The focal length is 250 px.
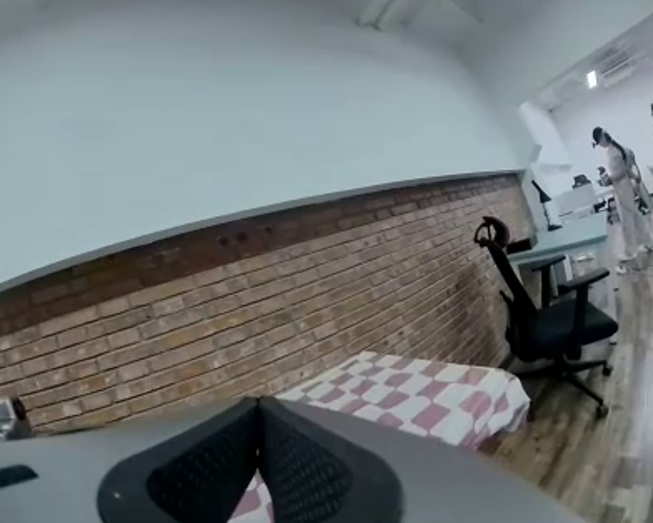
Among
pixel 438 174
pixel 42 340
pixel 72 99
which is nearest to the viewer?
pixel 42 340

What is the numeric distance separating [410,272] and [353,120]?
2.638 ft

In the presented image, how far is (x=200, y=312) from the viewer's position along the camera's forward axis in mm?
791

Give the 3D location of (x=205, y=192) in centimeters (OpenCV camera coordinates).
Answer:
(-39.2, -23.8, 76.2)

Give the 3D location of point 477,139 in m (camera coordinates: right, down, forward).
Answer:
(1.231, -0.965, 1.868)

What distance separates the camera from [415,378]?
27.78 inches

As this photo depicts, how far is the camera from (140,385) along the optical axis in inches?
24.94

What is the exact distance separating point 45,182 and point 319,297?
1.10 meters

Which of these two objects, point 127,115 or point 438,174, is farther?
point 438,174

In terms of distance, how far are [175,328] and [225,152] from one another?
66.0 cm

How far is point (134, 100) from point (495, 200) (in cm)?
254.6

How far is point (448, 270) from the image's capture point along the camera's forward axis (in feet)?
4.88

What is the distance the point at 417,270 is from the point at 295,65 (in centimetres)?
121.6

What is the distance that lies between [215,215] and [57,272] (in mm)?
614

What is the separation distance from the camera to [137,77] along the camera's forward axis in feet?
2.32

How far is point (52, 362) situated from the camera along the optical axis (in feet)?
1.61

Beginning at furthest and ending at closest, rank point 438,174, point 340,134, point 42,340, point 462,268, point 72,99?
point 462,268, point 438,174, point 340,134, point 72,99, point 42,340

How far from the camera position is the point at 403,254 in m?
1.32

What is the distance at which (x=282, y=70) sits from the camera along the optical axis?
1.06 metres

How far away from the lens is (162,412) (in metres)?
0.65

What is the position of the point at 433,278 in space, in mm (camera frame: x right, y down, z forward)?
(599, 92, 1404)

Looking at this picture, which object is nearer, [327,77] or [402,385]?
[402,385]

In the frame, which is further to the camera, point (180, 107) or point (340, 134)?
point (340, 134)
